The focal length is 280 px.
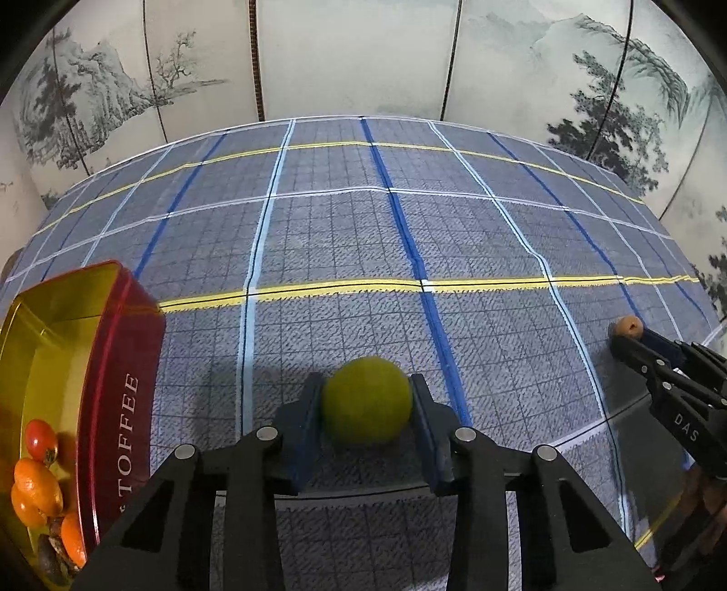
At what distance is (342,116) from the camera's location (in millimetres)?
358

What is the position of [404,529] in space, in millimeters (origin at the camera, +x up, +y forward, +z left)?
(-95, 90, -17)

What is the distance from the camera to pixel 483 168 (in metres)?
0.275

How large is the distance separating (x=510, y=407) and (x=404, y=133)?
1.136 ft

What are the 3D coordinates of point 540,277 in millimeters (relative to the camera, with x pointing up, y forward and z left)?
(21, 178, -131)

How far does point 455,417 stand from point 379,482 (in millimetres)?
48

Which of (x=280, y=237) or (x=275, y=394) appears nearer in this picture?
(x=275, y=394)

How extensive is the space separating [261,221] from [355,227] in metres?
0.074

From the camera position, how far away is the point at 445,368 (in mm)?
136

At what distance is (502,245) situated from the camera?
0.195 m

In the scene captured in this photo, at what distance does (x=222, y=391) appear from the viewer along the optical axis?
12.3cm

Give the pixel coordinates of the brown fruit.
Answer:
[627,327]

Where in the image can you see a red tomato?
[41, 439]

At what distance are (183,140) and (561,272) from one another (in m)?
0.541

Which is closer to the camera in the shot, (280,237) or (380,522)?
(380,522)

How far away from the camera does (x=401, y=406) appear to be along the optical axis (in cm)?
9.7

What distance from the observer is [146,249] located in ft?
0.588

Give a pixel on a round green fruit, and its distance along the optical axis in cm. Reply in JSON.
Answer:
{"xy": [367, 400], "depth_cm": 9.5}

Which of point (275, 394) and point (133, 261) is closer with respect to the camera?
point (275, 394)

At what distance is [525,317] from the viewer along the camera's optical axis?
0.157m
